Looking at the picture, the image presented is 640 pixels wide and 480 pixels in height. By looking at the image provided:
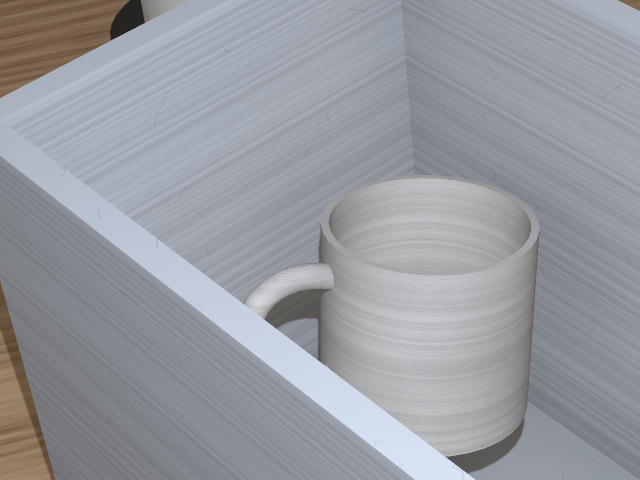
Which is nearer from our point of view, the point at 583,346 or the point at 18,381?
the point at 583,346

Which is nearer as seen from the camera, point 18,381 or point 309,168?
point 309,168

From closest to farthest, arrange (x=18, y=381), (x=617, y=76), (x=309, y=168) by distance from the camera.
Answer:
1. (x=617, y=76)
2. (x=309, y=168)
3. (x=18, y=381)

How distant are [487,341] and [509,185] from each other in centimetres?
8.3

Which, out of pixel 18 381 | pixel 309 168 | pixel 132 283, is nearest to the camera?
pixel 132 283

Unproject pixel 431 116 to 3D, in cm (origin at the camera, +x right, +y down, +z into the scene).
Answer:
(4.5, -5.0, 73.9)

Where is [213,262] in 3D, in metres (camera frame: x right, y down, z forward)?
(-0.042, 0.009, 0.713)

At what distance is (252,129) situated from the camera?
69.3 centimetres

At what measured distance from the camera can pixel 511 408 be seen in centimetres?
68.7

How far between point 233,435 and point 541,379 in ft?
0.816

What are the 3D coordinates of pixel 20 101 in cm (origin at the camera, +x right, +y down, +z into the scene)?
(-10.2, -4.7, 61.8)

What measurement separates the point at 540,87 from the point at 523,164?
43 millimetres

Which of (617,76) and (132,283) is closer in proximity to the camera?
(132,283)

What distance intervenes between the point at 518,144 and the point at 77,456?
0.677 ft

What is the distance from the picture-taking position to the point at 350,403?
49.3 centimetres

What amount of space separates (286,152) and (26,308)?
125mm

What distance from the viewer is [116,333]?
59.0 cm

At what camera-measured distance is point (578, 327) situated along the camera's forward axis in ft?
2.393

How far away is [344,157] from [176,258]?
0.201 m

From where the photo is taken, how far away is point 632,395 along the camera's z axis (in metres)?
0.722

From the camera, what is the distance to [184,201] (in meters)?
0.687

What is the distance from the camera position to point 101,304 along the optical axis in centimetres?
58.8

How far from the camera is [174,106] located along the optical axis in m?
0.661
